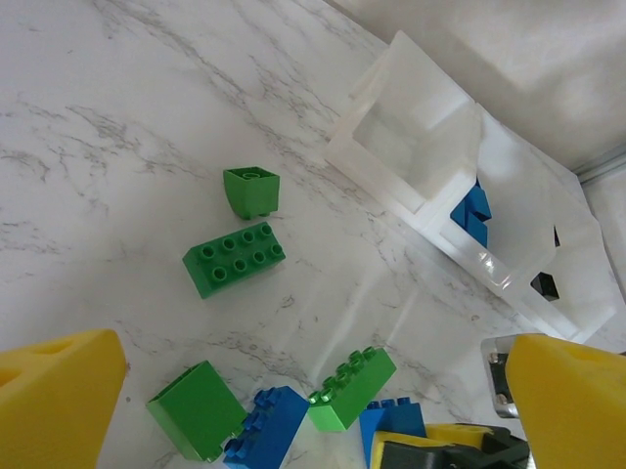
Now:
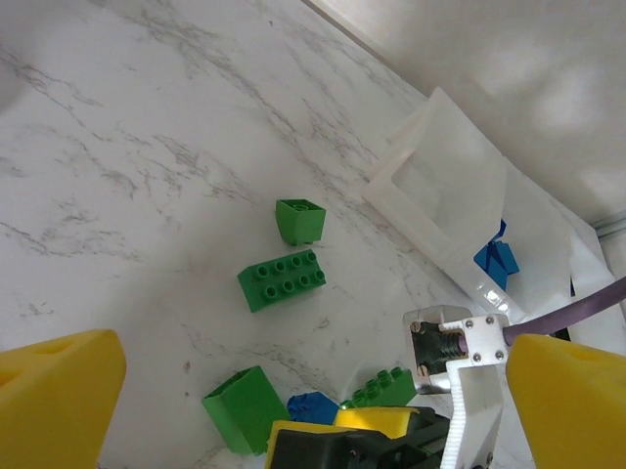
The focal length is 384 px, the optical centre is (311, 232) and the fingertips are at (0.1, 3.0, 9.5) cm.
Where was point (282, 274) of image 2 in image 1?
[232, 252]
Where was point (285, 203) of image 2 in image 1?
[232, 173]
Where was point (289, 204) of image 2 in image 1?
[237, 174]
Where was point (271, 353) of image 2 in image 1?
[228, 342]
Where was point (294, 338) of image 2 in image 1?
[255, 322]
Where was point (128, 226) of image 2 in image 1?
[41, 214]
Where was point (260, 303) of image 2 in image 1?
[209, 287]
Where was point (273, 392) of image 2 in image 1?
[225, 388]
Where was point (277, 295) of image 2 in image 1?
[227, 277]
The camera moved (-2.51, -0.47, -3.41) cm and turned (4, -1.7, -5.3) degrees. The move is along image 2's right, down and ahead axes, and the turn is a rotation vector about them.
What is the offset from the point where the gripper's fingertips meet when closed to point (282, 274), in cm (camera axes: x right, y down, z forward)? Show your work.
Match in image 1: (232, 252)
Lens distortion: small
Without the rotation = (232, 252) rotated by (-4, 1.7, 5.3) degrees = (241, 272)
Shift in x = 241 - 282 = -41 px
Pixels from centre = 241 - 311 = -70 px
Depth = (focal length · move right - pixels from centre · move ahead) / shift = (384 · (-2.51) - (-70) · (-3.41)) / (-41) = (-963.84 - 238.7) / (-41) = -1202.54 / (-41) = 29.3 cm
Right of the camera = (x - centre x) · depth / focal length = (282 - 311) · 29.3 / 384 = -2.2 cm
Down from the camera = (y - centre y) · depth / focal length = (274 - 232) · 29.3 / 384 = 3.2 cm
From the fingertips = (right, down, depth) - fingertips = (-2.2, 3.2, 29.3) - (0.1, 3.0, 9.5) = (-2.3, 0.2, 19.8) cm
Between the fingers? no
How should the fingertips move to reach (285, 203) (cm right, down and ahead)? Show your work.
Match in image 1: (232, 173)
Lens distortion: small
Without the rotation = (232, 173) rotated by (-4, 1.7, 5.3) degrees = (249, 194)
Shift in x = 249 - 285 = -36 px
Pixels from centre = 249 - 311 = -62 px
Depth = (focal length · move right - pixels from centre · move ahead) / shift = (384 · (-2.51) - (-62) · (-3.41)) / (-36) = (-963.84 - 211.42) / (-36) = -1175.26 / (-36) = 32.6 cm
Right of the camera = (x - centre x) · depth / focal length = (285 - 311) · 32.6 / 384 = -2.2 cm
Down from the camera = (y - centre y) · depth / focal length = (203 - 232) · 32.6 / 384 = -2.5 cm
From the fingertips = (right, down, depth) - fingertips = (-2.2, -2.5, 32.6) - (0.1, 3.0, 9.5) = (-2.3, -5.5, 23.1) cm
Between the fingers? no
